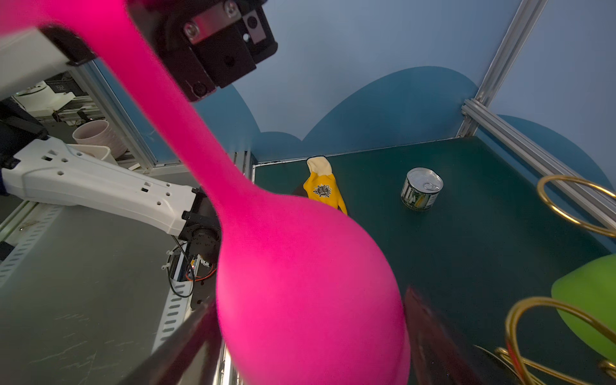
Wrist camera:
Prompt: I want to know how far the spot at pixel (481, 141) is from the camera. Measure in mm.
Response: 663

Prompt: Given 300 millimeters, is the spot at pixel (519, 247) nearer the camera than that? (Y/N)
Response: N

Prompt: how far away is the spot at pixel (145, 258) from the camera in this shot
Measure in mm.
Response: 455

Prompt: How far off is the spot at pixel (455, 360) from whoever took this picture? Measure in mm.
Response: 63

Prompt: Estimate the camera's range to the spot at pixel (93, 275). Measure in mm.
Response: 435

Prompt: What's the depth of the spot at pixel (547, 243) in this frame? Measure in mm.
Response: 433

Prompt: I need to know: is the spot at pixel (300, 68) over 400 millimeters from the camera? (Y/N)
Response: Y

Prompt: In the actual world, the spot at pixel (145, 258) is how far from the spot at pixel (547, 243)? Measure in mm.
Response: 822

